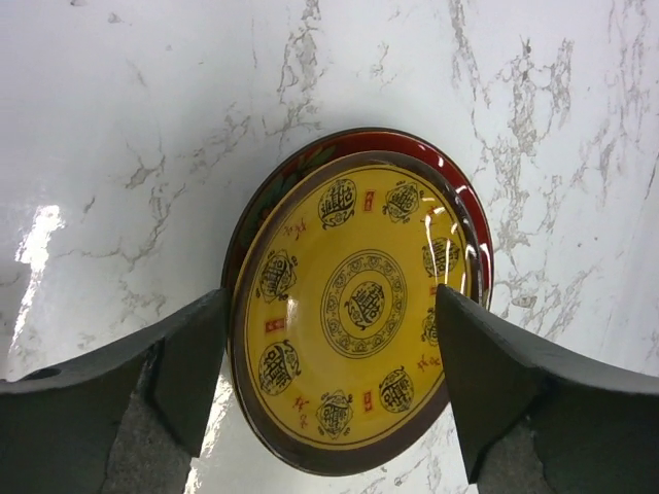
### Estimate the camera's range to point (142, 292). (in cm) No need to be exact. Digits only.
17

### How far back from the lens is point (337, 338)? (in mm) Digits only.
193

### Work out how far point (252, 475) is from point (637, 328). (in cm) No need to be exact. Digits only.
36

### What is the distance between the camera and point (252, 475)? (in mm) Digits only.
200

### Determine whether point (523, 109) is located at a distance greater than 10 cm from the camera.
Yes

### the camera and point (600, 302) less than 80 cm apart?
Yes

